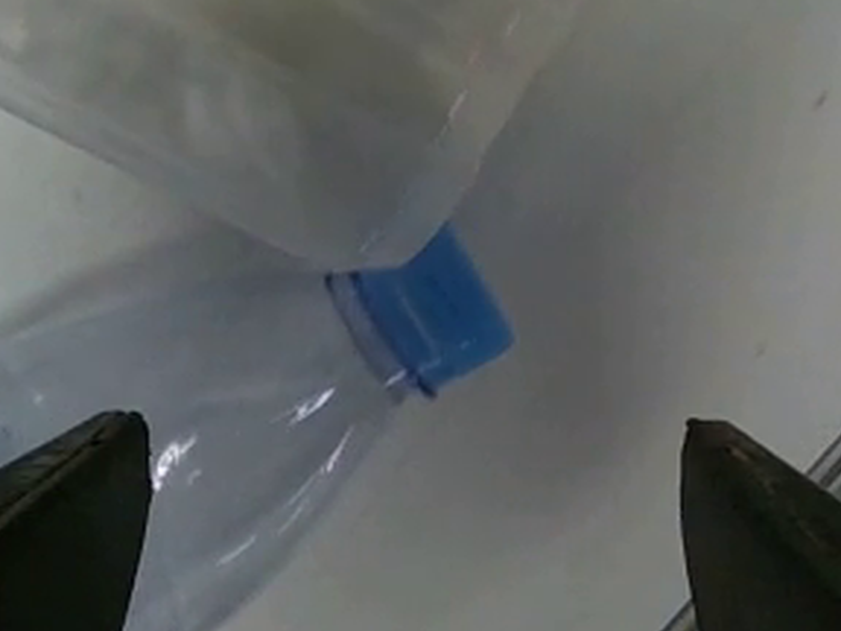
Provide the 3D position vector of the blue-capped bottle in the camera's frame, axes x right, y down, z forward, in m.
(-0.039, 0.013, 0.246)
